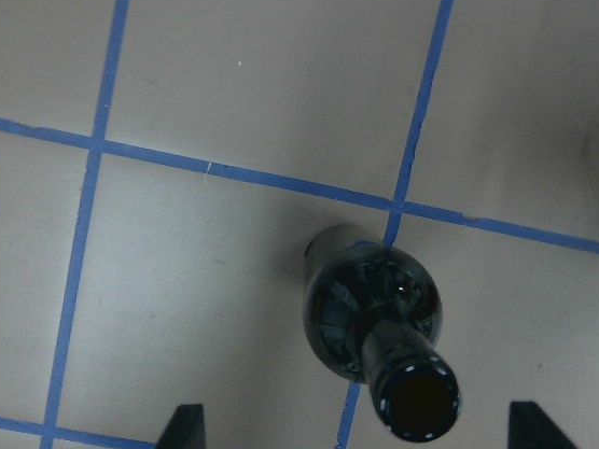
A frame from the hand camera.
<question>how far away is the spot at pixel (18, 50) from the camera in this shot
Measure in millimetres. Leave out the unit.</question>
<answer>385</answer>
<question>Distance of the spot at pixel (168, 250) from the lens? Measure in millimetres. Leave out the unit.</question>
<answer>402</answer>
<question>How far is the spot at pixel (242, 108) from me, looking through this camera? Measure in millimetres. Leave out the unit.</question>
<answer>392</answer>
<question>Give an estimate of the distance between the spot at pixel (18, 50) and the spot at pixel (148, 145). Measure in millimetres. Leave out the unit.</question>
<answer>118</answer>
